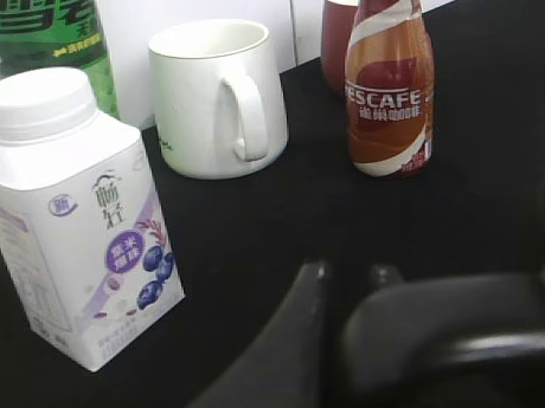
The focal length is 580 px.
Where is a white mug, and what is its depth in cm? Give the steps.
Location: (211, 94)
Edge pixels: (154, 107), (283, 91)
Size in the image = √((283 - 154)² + (107 - 91)²) = 130 px
Real size ≈ 8.6 cm
Depth = focal length · real size / size in the image = 580 · 8.6 / 130 = 38.4 cm
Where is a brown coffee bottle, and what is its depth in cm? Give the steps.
Location: (390, 63)
Edge pixels: (348, 44), (430, 44)
Size in the image = 430 - 348 = 82 px
Real size ≈ 5.1 cm
Depth = focal length · real size / size in the image = 580 · 5.1 / 82 = 36.1 cm
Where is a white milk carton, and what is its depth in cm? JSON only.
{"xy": [69, 213], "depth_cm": 22.5}
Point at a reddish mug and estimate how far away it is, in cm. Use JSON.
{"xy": [338, 27], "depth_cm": 48.3}
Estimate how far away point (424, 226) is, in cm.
33.0
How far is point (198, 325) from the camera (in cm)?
27.0
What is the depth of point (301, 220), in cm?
34.0
